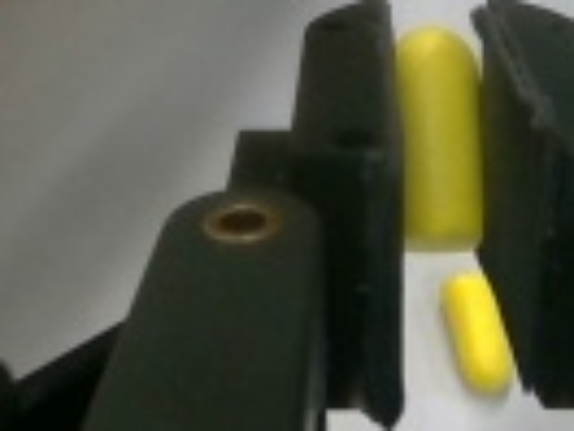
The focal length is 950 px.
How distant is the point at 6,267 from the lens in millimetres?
218

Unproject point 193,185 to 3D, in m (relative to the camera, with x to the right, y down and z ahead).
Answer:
(-0.022, -0.008, 0.230)

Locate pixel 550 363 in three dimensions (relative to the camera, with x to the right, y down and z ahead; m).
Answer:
(0.025, 0.014, 0.087)

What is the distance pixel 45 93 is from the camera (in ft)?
0.80

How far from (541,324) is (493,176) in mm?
17

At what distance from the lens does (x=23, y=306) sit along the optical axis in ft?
0.70

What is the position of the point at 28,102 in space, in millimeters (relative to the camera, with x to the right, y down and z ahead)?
(-64, -29, 242)

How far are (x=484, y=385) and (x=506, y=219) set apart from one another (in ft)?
0.37

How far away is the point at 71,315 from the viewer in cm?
21.2

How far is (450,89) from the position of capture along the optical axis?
0.10 m

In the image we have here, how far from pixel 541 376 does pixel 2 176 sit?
6.72 inches

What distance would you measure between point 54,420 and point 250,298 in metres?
0.02

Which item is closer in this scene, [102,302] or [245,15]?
[102,302]

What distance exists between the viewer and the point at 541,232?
83 millimetres

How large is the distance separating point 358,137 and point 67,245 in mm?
146

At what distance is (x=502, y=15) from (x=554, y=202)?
31 mm

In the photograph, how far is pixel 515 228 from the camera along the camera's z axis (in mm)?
90

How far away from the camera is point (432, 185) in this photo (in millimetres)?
98

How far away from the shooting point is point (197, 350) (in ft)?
0.22
